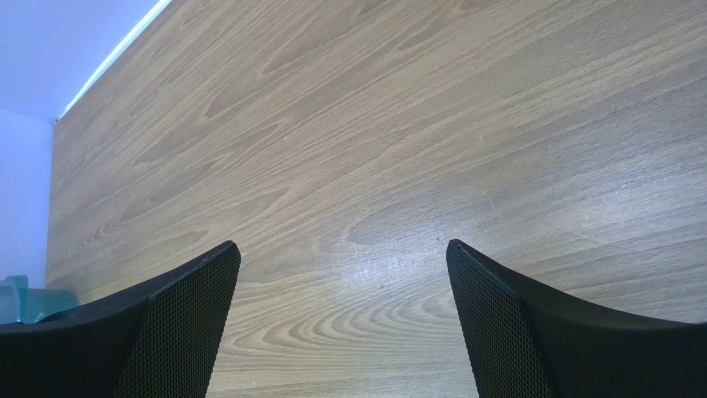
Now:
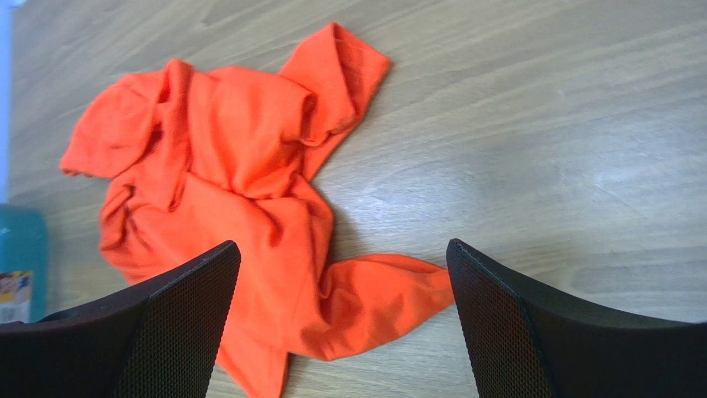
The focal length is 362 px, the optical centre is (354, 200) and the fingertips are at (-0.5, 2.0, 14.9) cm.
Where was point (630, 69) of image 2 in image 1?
[526, 113]
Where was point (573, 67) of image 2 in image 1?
[486, 117]
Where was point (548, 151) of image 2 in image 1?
[478, 184]
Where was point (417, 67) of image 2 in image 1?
[372, 131]
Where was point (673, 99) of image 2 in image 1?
[559, 132]
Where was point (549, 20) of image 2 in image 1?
[463, 83]
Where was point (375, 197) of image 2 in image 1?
[350, 241]
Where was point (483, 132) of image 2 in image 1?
[427, 176]
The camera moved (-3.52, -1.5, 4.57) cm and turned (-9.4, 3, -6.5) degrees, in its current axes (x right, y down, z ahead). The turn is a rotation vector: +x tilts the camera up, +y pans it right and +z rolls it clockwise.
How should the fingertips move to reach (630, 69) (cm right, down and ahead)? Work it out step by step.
Same point in image 1: (526, 113)
Lens distortion: small
Corrected for the turn = (526, 113) rotated by (9.4, -3, 6.5) degrees = (523, 70)
Parallax in x = 523 − 630 = -107 px
Pixels from centre = 523 − 354 = 169 px
Depth = (focal length × move right − pixels from centre × move ahead) / parallax = (362 × (-3.52) − 169 × 4.57) / (-107) = (-1274.24 − 772.33) / (-107) = -2046.57 / (-107) = 19.1 cm
Right of the camera ≈ 14.8 cm
Down from the camera ≈ -7.0 cm
Offset = (right, down, depth) − fingertips = (14.8, -7.0, 19.1) − (-0.5, 2.0, 14.9) = (15.3, -9.0, 4.2) cm
Would the fingertips close on that exact spot? no
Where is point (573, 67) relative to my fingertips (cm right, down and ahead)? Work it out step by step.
Same point in image 1: (486, 117)
Lens distortion: small
Corrected for the turn = (486, 117) rotated by (9.4, -3, 6.5) degrees = (483, 69)
Parallax in x = 483 − 573 = -90 px
Pixels from centre = 483 − 354 = 129 px
Depth = (focal length × move right − pixels from centre × move ahead) / parallax = (362 × (-3.52) − 129 × 4.57) / (-90) = (-1274.24 − 589.53) / (-90) = -1863.77 / (-90) = 20.7 cm
Right of the camera ≈ 12.7 cm
Down from the camera ≈ -7.7 cm
Offset = (right, down, depth) − fingertips = (12.7, -7.7, 20.7) − (-0.5, 2.0, 14.9) = (13.2, -9.7, 5.8) cm
Would the fingertips close on that exact spot? no
